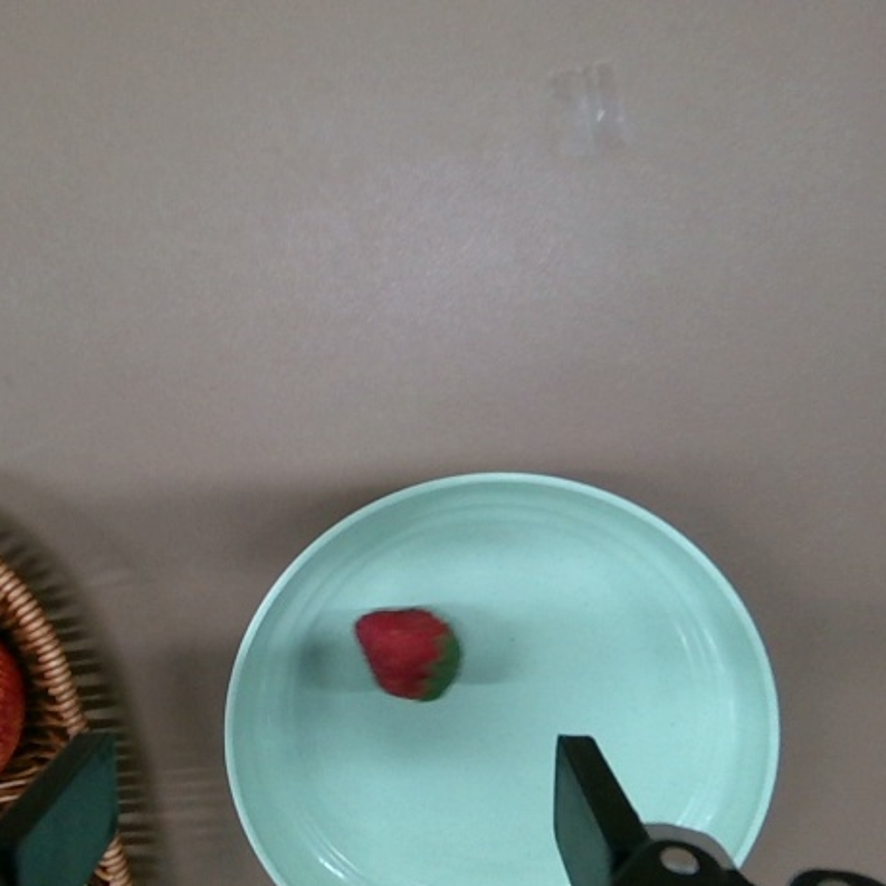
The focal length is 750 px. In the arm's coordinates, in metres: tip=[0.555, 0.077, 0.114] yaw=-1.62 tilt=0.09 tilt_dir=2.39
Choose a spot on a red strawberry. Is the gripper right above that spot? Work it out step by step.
Red strawberry: at (410, 648)
Spot straight below the gripper: (375, 587)
Gap right in the picture ≈ 0.013 m
Gap up in the picture ≈ -0.014 m
Picture right, in the arm's axes = (cos(yaw), sin(yaw)) = (cos(-1.62), sin(-1.62)) = (-0.049, -0.999)
Picture up, in the arm's axes = (-sin(yaw), cos(yaw)) = (0.999, -0.049)
Move = gap right · picture right + gap up · picture up = 0.013 · (-0.049, -0.999) + (-0.014) · (0.999, -0.049) = (-0.015, -0.012) m
Target = tip + move = (0.555, 0.077) + (-0.015, -0.012) = (0.540, 0.065) m
Length of the move = √((-0.015)² + (-0.012)²) = 0.019 m
Lined up (within 0.02 m)? 0.019 < 0.02, so yes
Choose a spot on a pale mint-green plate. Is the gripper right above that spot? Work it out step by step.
Pale mint-green plate: at (389, 808)
Spot straight below the gripper: (375, 587)
Gap right in the picture ≈ 0.003 m
Gap up in the picture ≈ -0.090 m
Picture right, in the arm's axes = (cos(yaw), sin(yaw)) = (cos(-1.62), sin(-1.62)) = (-0.049, -0.999)
Picture up, in the arm's axes = (-sin(yaw), cos(yaw)) = (0.999, -0.049)
Move = gap right · picture right + gap up · picture up = 0.003 · (-0.049, -0.999) + (-0.090) · (0.999, -0.049) = (-0.090, 0.001) m
Target = tip + move = (0.555, 0.077) + (-0.090, 0.001) = (0.465, 0.078) m
Length of the move = √((-0.090)² + 0.001²) = 0.090 m
Lined up (within 0.02 m)? 0.090 ≥ 0.02, so no
